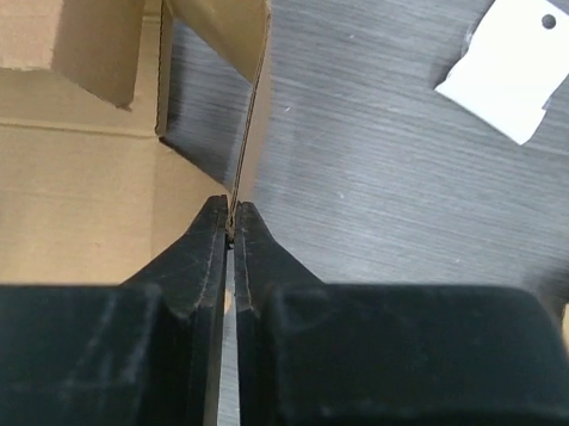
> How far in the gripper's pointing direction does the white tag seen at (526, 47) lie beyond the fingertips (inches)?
around 4.3 in
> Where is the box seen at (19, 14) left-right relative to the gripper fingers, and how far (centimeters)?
left: 5.3 cm
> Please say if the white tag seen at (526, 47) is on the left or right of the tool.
right
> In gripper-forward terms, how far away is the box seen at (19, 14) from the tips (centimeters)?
around 2.2 cm
